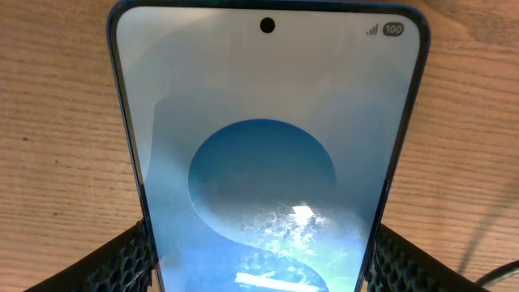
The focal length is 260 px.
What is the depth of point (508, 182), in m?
0.13
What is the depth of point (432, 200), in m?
0.14
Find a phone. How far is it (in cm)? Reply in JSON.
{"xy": [268, 86], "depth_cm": 6.6}
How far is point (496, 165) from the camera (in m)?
0.13
